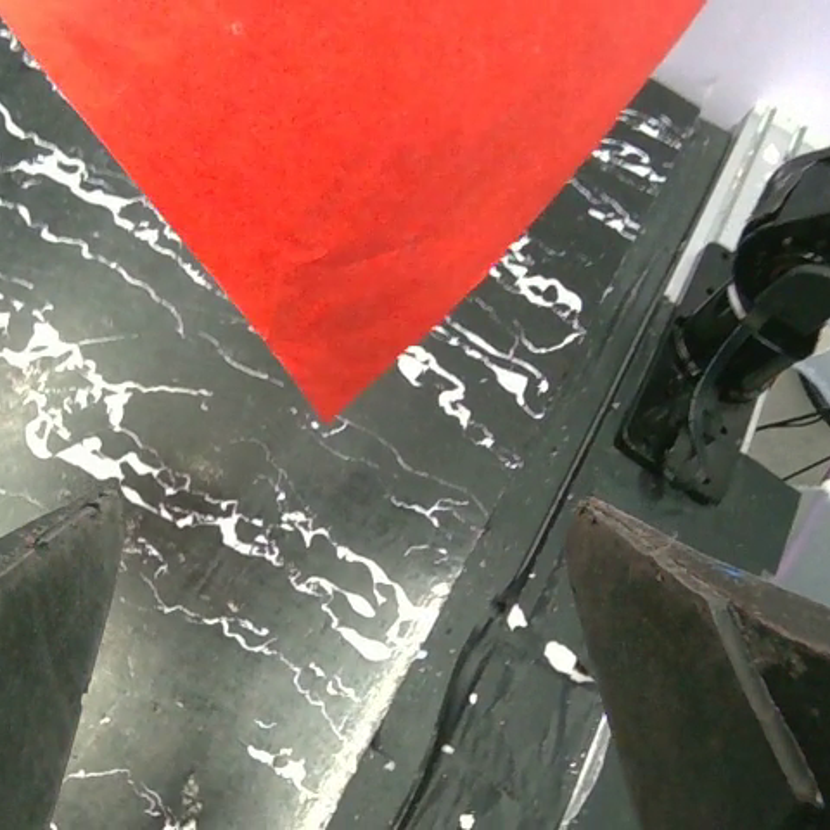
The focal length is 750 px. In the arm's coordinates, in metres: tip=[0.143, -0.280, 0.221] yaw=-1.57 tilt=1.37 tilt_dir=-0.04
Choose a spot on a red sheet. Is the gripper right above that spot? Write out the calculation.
Red sheet: pixel (374, 165)
Where the gripper would land: (231, 680)
Offset right in the picture ~ 0.006 m
Offset up in the picture ~ 0.094 m
Picture right, in the arm's axes = (cos(yaw), sin(yaw)) = (cos(-1.57), sin(-1.57)) = (0.001, -1.000)
Picture up, in the arm's axes = (-sin(yaw), cos(yaw)) = (1.000, 0.001)
Move = offset right * picture right + offset up * picture up = 0.006 * (0.001, -1.000) + 0.094 * (1.000, 0.001) = (0.094, -0.006) m
New position = tip + move = (0.143, -0.280) + (0.094, -0.006) = (0.237, -0.286) m
Distance to move = sqrt(0.094**2 + (-0.006)**2) = 0.094 m
Lined up (within 0.02 m)? 0.094 >= 0.02, so no
